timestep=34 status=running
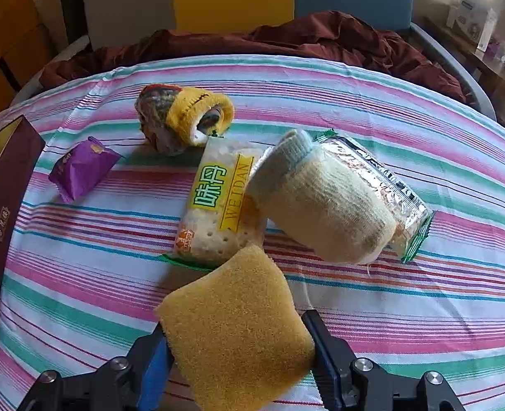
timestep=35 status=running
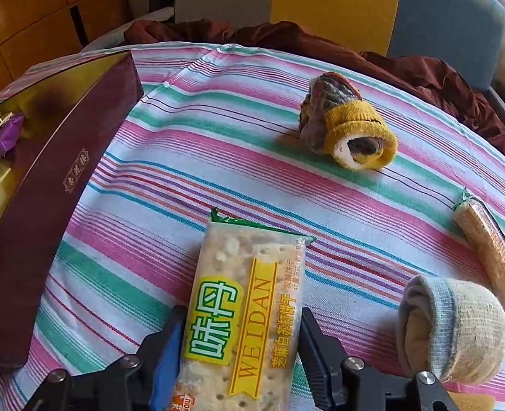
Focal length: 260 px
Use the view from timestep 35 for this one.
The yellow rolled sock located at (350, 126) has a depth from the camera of 16.4 centimeters.
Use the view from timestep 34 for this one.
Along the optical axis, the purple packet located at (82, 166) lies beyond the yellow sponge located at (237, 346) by 7.9 centimeters.
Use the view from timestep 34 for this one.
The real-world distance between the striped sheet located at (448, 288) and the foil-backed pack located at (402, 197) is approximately 7.5 centimeters.
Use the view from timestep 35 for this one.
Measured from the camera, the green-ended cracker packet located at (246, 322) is 9.9 centimeters away.
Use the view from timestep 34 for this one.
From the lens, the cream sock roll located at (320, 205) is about 11.1 centimeters away.
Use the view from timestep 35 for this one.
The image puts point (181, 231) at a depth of 16.2 centimeters.
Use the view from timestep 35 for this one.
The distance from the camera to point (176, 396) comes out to 7.8 centimeters.
